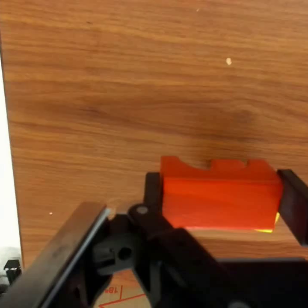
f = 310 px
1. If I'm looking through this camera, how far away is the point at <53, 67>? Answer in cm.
Roughly 26.4 cm.
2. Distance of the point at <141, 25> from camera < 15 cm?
no
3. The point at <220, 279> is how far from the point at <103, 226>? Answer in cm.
That's roughly 5.3 cm.
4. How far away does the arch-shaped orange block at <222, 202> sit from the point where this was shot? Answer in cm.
It's about 15.4 cm away.
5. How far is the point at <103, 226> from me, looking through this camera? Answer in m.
0.116 m, roughly.
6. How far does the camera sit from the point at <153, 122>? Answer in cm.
Its depth is about 28.0 cm.
